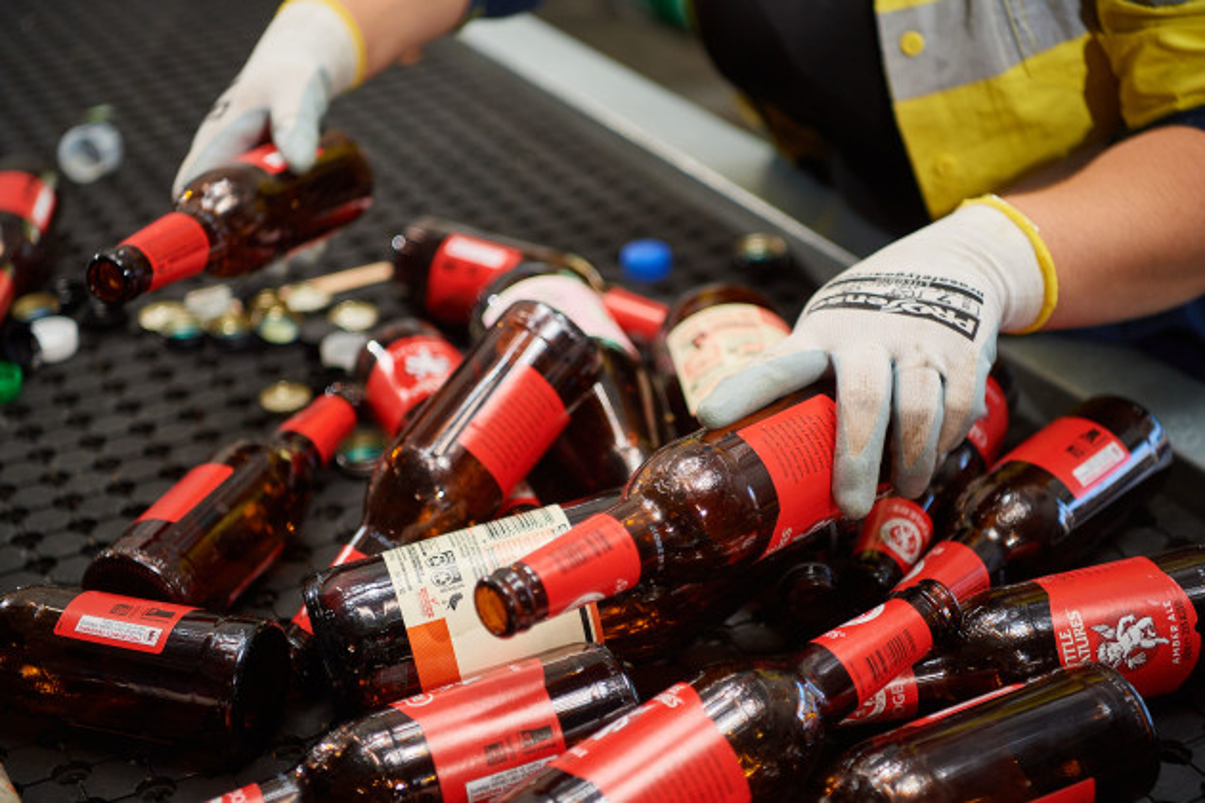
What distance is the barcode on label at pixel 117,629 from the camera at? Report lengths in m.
0.700 m
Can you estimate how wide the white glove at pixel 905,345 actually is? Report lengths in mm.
90 mm
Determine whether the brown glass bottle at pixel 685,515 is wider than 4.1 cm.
Yes
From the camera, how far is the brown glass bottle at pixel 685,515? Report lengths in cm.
67.2 cm
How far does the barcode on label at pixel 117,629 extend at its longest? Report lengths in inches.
1.4 in
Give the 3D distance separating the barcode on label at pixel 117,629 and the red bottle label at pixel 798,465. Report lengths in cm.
30.1 cm
